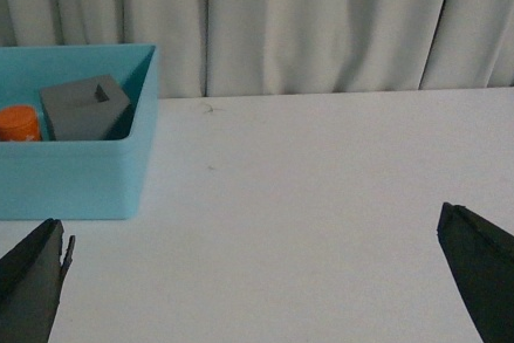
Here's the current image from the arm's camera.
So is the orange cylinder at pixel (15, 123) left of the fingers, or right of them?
That's left.
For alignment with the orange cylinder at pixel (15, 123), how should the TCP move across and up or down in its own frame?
Move 200 mm left and 183 mm down.
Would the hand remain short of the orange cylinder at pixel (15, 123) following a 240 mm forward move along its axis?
yes
